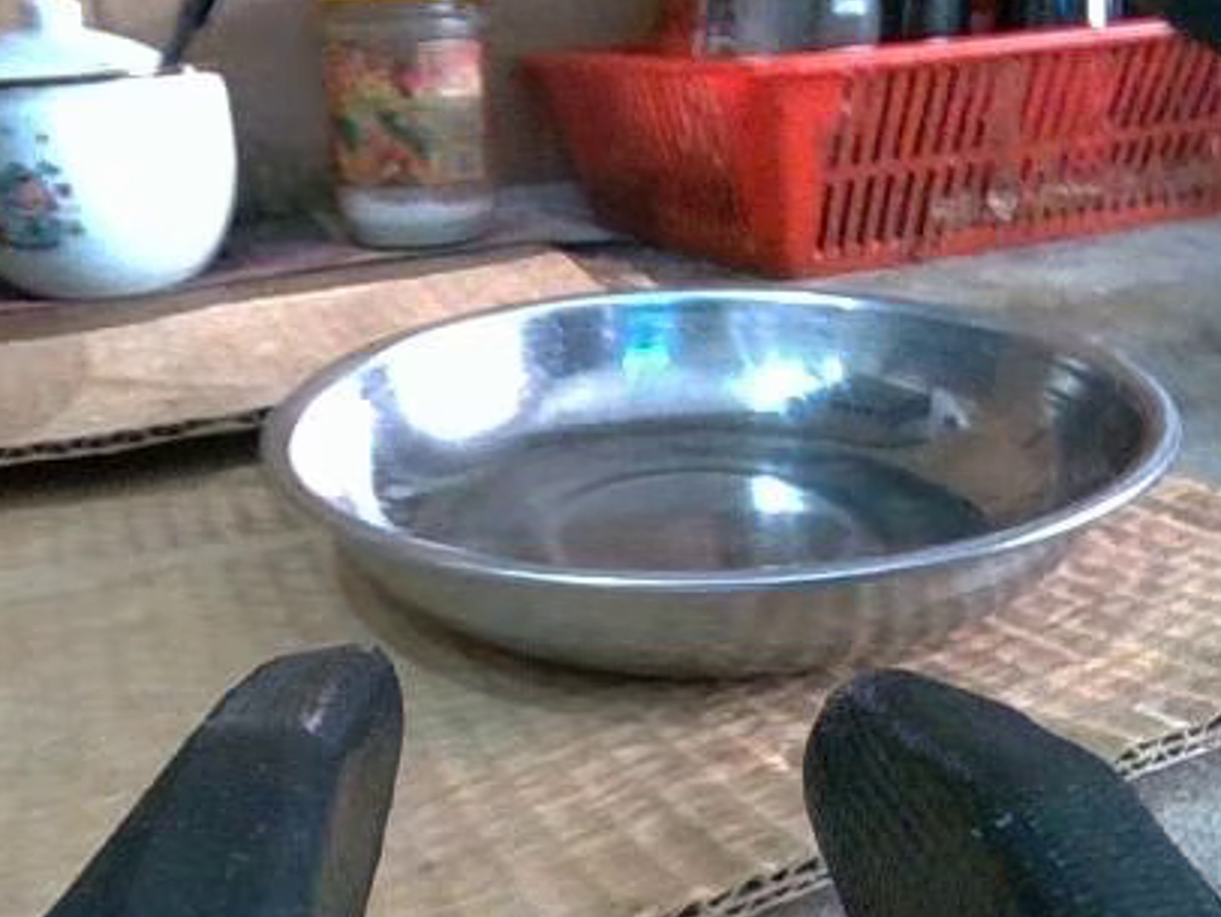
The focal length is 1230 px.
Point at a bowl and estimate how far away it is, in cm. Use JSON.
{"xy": [678, 485], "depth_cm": 26.6}
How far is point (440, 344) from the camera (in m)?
0.275
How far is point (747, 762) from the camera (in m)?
0.171
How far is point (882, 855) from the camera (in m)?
0.088
